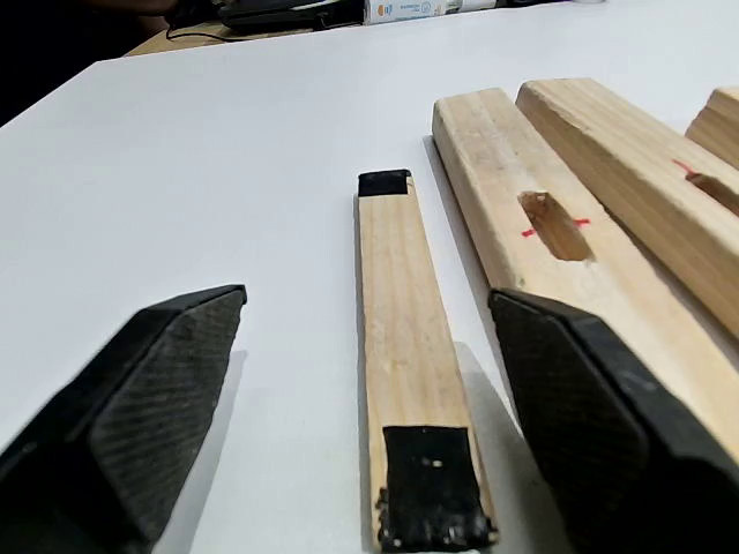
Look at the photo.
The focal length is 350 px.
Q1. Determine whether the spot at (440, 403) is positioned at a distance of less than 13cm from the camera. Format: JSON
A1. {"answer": true}

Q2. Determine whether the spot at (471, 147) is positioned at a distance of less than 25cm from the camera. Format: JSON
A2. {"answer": true}

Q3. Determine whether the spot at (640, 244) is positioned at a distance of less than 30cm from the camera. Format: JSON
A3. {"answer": true}

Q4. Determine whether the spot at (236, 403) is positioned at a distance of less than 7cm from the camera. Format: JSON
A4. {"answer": false}

